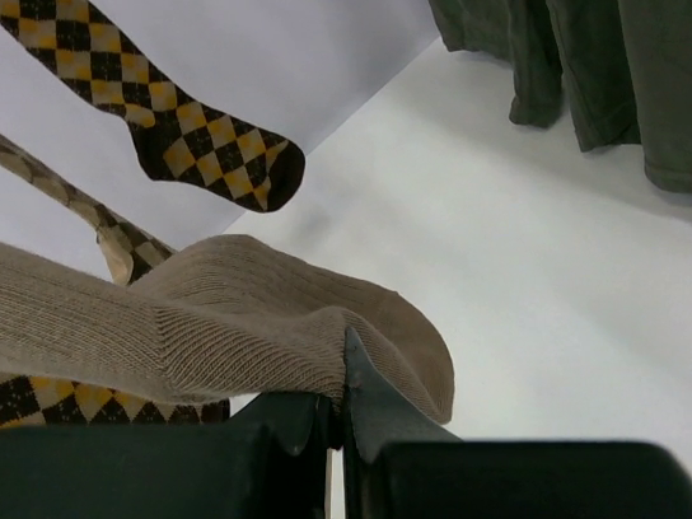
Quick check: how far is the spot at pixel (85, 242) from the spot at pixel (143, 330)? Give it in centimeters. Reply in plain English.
About 64.6 cm, straight-line.

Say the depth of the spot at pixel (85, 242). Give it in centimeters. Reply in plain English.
Its depth is about 66.3 cm.

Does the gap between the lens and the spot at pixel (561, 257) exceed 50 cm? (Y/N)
N

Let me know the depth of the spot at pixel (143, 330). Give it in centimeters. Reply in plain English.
Roughly 9.9 cm.

